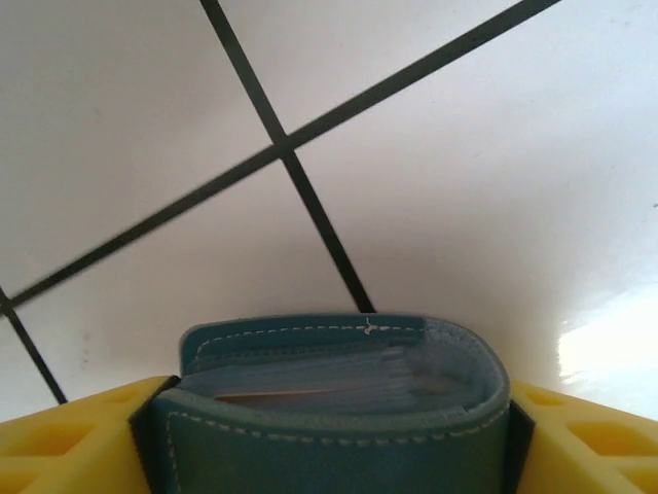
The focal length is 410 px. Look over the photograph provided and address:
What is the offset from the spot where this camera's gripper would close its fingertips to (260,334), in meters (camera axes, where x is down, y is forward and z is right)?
(-0.013, 0.007, -0.018)

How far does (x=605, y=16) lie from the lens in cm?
8.2

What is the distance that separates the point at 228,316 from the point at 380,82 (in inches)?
2.76

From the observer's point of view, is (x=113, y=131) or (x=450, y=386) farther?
(x=113, y=131)

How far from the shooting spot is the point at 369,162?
95 mm

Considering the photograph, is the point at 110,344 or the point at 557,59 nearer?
the point at 557,59

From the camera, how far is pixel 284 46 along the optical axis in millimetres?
94

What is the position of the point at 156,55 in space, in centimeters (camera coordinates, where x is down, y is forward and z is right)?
(-4.8, 10.0, -4.2)

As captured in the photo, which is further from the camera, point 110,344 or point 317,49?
point 110,344

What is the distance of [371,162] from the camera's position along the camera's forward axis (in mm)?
95

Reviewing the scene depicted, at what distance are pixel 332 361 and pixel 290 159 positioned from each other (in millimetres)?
49

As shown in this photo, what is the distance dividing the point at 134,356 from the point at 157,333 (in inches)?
0.44

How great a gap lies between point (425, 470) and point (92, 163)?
0.353ft

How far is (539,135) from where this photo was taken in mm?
88

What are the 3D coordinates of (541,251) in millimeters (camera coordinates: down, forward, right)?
(1, 92, 49)

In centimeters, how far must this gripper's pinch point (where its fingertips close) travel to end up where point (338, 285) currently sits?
2.7

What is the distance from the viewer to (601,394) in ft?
0.313

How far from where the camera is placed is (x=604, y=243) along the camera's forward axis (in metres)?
0.089

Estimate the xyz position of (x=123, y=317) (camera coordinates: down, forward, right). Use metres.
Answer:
(0.019, 0.116, -0.058)

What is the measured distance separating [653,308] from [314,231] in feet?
0.259

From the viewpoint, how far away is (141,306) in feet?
0.373

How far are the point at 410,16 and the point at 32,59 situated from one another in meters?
0.098

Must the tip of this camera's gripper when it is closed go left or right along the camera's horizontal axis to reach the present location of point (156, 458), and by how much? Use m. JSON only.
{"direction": "left", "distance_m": 0.036}

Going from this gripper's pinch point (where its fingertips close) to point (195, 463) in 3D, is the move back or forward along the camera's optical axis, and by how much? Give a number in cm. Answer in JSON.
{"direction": "back", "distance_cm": 2.5}

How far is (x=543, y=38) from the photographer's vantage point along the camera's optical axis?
0.084 meters
